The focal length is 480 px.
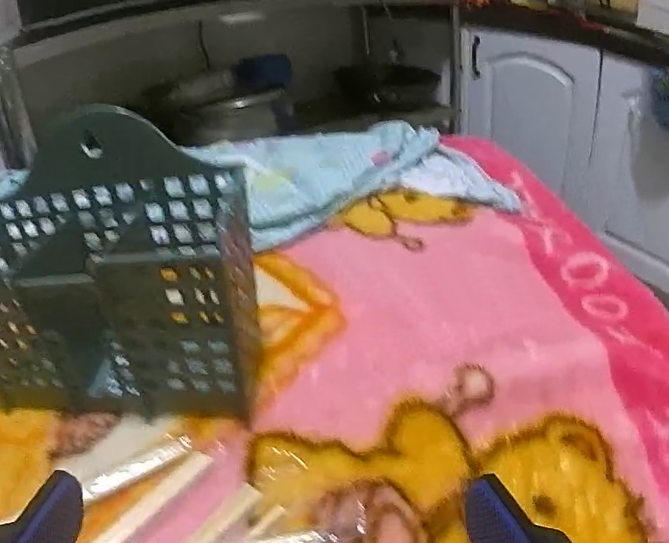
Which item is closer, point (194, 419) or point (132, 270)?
point (132, 270)

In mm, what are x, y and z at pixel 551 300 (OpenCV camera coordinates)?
(163, 17, 336)

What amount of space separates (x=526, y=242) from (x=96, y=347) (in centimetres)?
34.6

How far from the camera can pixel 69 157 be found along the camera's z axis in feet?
0.79

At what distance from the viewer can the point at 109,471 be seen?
21.8cm

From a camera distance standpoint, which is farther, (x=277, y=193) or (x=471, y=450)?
(x=277, y=193)

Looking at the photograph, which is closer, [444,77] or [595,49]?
[595,49]

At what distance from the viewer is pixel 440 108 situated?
135.9 cm

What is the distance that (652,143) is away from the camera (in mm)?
1005

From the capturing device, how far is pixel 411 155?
0.56 m

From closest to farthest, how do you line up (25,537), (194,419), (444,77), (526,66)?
(25,537)
(194,419)
(526,66)
(444,77)

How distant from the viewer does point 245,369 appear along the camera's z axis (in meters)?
0.24

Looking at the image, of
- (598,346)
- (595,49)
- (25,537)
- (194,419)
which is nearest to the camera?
(25,537)

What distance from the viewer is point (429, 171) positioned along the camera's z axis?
0.54 meters

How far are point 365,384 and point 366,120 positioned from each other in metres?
1.07

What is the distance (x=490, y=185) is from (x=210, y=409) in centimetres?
39.4

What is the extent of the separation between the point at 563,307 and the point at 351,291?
0.526 feet

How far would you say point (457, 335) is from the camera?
0.31 meters

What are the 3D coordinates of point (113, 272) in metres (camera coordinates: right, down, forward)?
(-0.097, -0.002, 0.197)

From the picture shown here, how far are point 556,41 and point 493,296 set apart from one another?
1.10 metres

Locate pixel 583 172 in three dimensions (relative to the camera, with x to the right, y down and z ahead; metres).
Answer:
(0.698, -0.297, 1.203)

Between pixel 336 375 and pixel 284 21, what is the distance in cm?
131.6

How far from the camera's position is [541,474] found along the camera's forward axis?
216 mm
